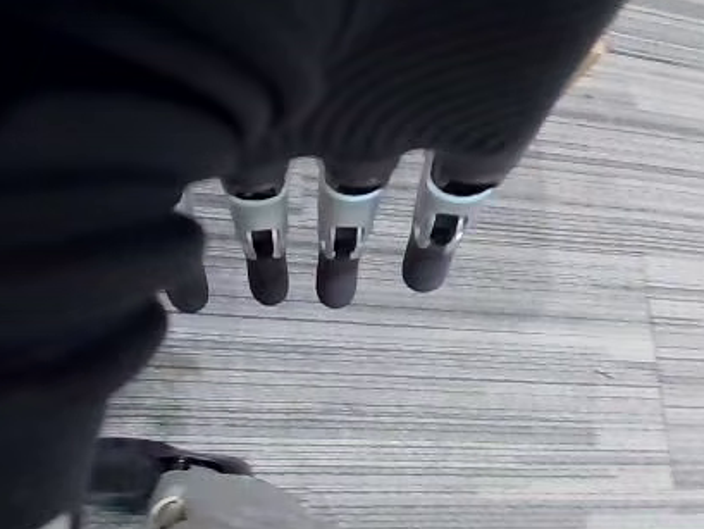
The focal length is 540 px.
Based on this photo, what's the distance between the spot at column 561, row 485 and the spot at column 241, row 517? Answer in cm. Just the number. 50.8
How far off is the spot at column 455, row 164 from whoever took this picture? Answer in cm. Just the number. 12.3
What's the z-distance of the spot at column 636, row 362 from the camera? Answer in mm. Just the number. 754
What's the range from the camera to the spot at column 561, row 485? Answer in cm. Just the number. 65.9
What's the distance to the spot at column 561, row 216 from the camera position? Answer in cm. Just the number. 79.6
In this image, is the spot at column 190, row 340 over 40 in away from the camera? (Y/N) N
